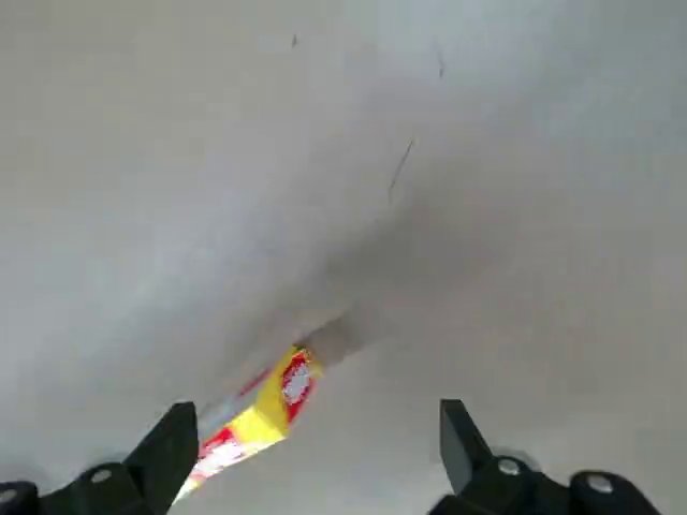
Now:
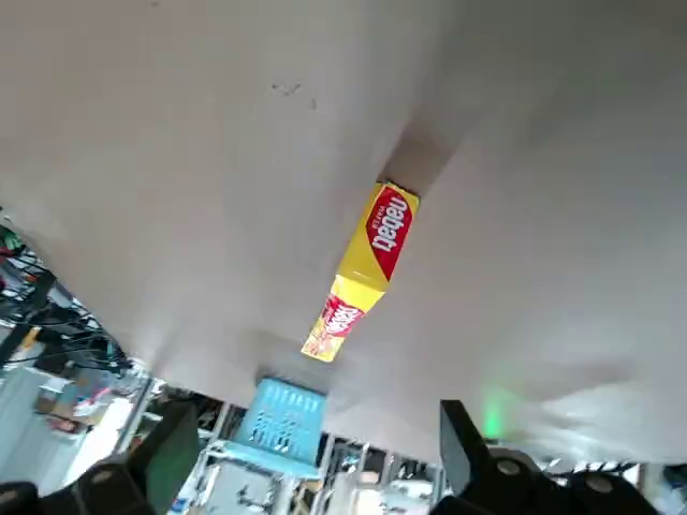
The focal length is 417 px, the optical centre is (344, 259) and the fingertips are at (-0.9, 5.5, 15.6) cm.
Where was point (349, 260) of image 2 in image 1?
[255, 399]
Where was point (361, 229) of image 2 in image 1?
[274, 377]
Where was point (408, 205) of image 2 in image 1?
[311, 374]
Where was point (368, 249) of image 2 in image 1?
[276, 395]
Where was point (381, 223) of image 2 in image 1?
[290, 380]
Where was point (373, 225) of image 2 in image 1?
[284, 378]
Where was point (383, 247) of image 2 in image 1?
[287, 400]
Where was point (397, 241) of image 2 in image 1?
[299, 399]
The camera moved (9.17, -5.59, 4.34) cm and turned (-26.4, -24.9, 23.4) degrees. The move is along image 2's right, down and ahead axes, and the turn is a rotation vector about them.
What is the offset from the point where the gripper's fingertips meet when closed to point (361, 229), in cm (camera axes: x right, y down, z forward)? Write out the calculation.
In image 1: (274, 377)
Lens distortion: small
With the camera's turn undone = (274, 377) rotated by (26.4, 24.9, -23.4) degrees = (470, 164)
Disparity in x = 470 - 361 = 109 px
Pixels from centre = 470 - 344 = 126 px
Depth = (focal length * move right - pixels from centre * move ahead) / disparity = (417 * 9.17 - 126 * 4.34) / 109 = (3823.89 - 546.84) / 109 = 3277.05 / 109 = 30.1 cm
Right of the camera = (x - centre x) * depth / focal length = (361 - 344) * 30.1 / 417 = 1.2 cm
Down from the camera = (y - centre y) * depth / focal length = (229 - 259) * 30.1 / 417 = -2.2 cm
From the fingertips = (right, down, depth) - fingertips = (1.2, -2.2, 30.1) - (-0.9, 5.5, 15.6) = (2.1, -7.7, 14.5) cm
Between the fingers? no
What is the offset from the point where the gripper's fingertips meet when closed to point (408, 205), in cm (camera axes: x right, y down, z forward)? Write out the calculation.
In image 1: (311, 374)
Lens distortion: small
With the camera's turn undone = (311, 374) rotated by (26.4, 24.9, -23.4) degrees = (507, 146)
Disparity in x = 507 - 408 = 99 px
Pixels from centre = 507 - 344 = 163 px
Depth = (focal length * move right - pixels from centre * move ahead) / disparity = (417 * 9.17 - 163 * 4.34) / 99 = (3823.89 - 707.42) / 99 = 3116.47 / 99 = 31.5 cm
Right of the camera = (x - centre x) * depth / focal length = (408 - 344) * 31.5 / 417 = 4.8 cm
Down from the camera = (y - centre y) * depth / focal length = (205 - 259) * 31.5 / 417 = -4.1 cm
From the fingertips = (right, down, depth) - fingertips = (4.8, -4.1, 31.5) - (-0.9, 5.5, 15.6) = (5.7, -9.6, 15.9) cm
Between the fingers? no
